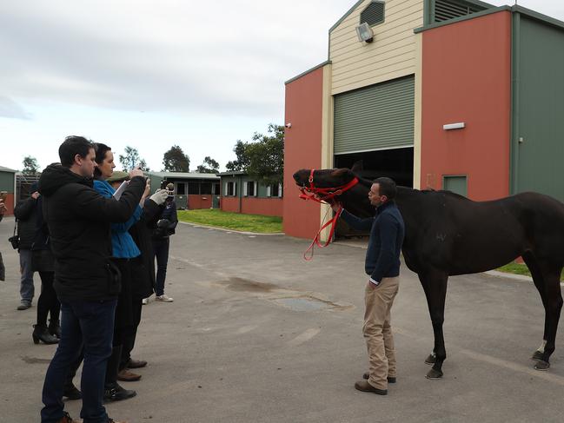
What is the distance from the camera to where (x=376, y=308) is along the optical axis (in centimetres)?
409

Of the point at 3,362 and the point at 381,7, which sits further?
the point at 381,7

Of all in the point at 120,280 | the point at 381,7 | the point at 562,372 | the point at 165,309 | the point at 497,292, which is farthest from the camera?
the point at 381,7

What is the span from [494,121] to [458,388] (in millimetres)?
9475

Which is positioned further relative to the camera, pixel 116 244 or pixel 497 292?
pixel 497 292

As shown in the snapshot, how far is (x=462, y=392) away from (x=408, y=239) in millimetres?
1416

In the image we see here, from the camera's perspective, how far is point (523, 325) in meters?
6.33

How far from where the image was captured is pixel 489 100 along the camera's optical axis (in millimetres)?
12094

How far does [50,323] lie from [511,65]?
448 inches

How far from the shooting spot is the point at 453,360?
4922 mm

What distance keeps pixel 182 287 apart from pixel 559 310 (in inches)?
241

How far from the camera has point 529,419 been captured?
11.7 ft

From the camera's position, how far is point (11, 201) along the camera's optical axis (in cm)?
3359

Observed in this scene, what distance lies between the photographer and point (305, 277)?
33.4ft

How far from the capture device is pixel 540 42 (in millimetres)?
12281

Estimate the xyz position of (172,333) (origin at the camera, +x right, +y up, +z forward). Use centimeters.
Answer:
(-130, -146, 582)

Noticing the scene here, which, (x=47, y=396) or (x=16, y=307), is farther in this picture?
(x=16, y=307)

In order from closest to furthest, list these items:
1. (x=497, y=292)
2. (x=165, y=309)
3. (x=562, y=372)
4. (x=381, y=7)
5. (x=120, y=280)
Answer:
1. (x=120, y=280)
2. (x=562, y=372)
3. (x=165, y=309)
4. (x=497, y=292)
5. (x=381, y=7)

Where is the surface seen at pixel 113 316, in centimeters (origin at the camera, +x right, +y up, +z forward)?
(-113, -71, 328)

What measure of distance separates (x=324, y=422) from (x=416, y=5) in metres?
13.2

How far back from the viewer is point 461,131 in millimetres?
12742

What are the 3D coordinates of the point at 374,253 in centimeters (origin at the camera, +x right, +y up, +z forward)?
(79, -36, 418)

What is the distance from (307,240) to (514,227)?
13.5 meters
